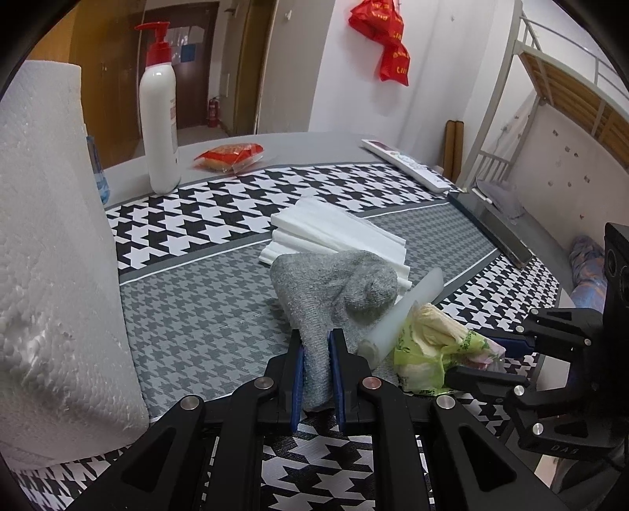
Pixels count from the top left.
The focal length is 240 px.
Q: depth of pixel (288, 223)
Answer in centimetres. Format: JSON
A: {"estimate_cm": 19.2}
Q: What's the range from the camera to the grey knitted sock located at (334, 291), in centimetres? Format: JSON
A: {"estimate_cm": 12.8}
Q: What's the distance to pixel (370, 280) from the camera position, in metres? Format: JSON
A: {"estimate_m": 0.130}
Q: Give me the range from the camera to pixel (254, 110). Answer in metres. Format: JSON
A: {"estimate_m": 2.104}
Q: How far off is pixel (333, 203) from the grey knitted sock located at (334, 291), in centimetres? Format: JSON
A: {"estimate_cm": 14.8}
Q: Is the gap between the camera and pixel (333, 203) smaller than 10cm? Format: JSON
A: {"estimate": false}
